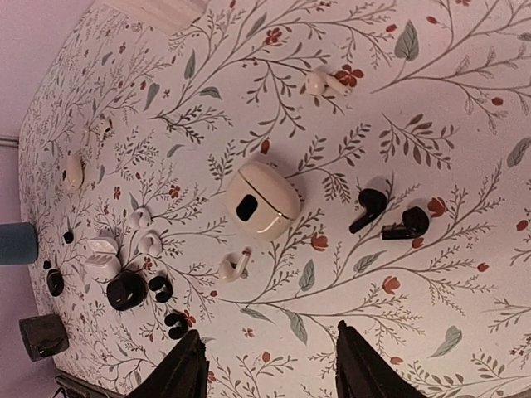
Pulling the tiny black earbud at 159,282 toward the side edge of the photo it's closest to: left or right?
Left.
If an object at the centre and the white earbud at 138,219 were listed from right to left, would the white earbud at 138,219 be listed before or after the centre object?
After.
